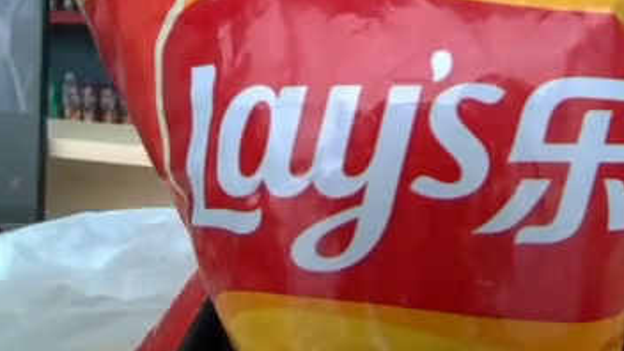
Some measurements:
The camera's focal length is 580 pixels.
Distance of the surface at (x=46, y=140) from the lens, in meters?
0.593 meters.
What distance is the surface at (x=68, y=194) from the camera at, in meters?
0.651 meters.
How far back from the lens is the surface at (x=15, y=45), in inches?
23.4 inches.
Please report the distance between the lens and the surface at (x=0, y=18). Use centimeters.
59.7 centimeters.
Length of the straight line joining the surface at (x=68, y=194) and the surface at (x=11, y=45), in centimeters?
15.6 centimeters.
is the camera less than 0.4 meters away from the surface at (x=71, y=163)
No.
